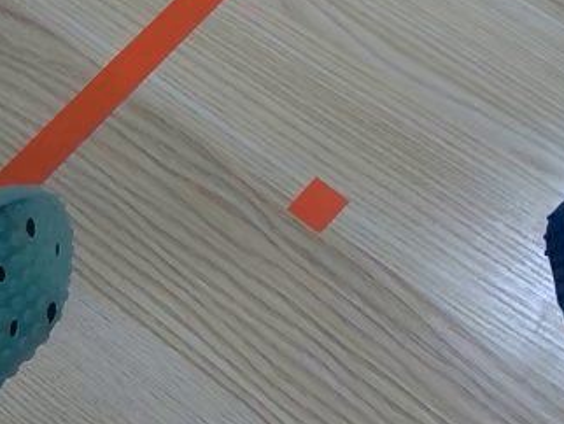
Quick one: depth of the surface at column 452, row 323? Answer in inches. Reply in plain English.
Somewhere near 11.1 inches.

Find the depth of the surface at column 232, row 230. Answer in inches. Reply in plain English.
Maybe 12.1 inches.

closer one? the surface at column 452, row 416 / the surface at column 163, row 176
Reply in plain English.
The surface at column 452, row 416 is nearer.

How far does the surface at column 46, row 417 lie from the point of view of this shot? Answer in inches. Reply in plain English.
The depth is 11.3 inches.

Please verify whether the lens is less than 20 inches from the surface at column 522, row 381.
yep

